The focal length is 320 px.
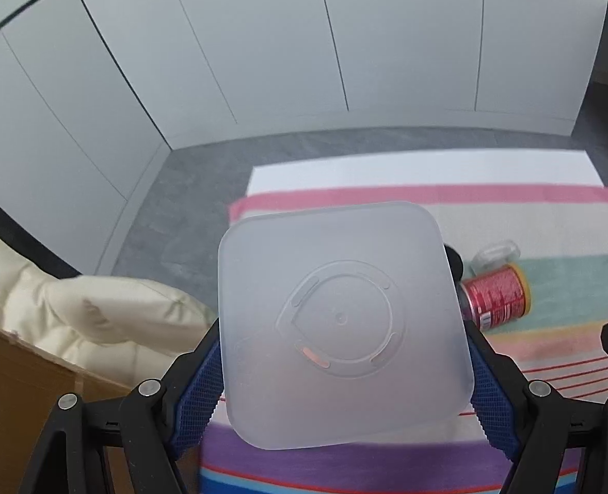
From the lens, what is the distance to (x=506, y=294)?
0.24 metres

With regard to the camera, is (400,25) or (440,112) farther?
(440,112)

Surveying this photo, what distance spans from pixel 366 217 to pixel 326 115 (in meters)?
1.13

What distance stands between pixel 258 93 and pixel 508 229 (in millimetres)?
1039

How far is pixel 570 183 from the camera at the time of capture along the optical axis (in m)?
0.32

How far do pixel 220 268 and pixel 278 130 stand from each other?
48.66 inches

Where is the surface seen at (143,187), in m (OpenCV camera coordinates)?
(-0.736, -0.263, 1.296)

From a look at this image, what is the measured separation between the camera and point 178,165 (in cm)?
135.5

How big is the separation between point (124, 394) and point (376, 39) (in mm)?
1035

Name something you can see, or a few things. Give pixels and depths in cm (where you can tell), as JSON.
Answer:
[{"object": "frosted square plastic container", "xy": [345, 324], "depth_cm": 9.8}, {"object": "cream quilt", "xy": [60, 293]}, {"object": "cardboard box", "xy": [19, 407]}]

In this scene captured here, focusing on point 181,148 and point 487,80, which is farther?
point 181,148

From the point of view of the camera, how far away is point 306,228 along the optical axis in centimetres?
11.0

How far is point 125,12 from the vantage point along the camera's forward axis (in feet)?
2.60

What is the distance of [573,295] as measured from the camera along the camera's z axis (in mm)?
256

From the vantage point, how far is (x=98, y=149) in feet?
3.35

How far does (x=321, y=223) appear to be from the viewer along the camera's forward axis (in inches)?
4.33

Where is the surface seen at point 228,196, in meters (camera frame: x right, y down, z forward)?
(-0.282, -0.182, 1.143)

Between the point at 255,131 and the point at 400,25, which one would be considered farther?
the point at 255,131
